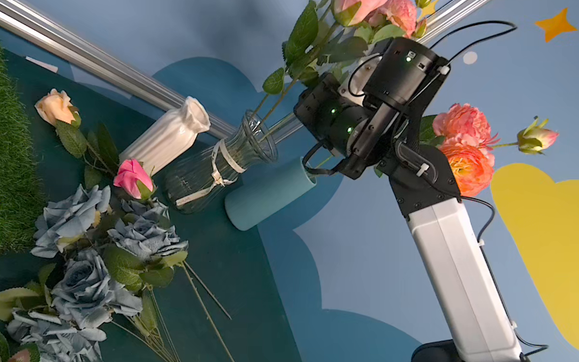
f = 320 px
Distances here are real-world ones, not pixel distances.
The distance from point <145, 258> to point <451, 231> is 32.4 cm.
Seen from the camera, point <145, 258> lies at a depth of 32.6 cm.
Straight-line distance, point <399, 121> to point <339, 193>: 49.0 cm.
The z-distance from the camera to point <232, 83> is 70.6 cm.
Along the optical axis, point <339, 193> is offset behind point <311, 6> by 45.3 cm.
